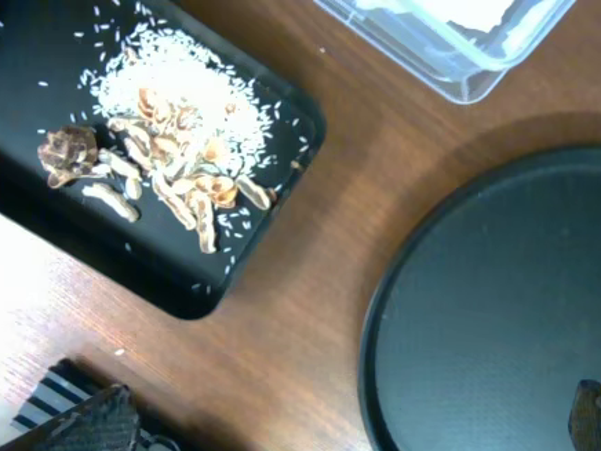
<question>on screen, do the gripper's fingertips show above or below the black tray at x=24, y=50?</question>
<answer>below</answer>
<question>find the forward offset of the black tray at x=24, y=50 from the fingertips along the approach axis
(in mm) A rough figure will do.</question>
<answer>285 millimeters</answer>
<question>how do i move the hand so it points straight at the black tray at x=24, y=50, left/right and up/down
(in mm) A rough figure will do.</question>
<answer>246 millimeters to the left, 60 millimeters up</answer>
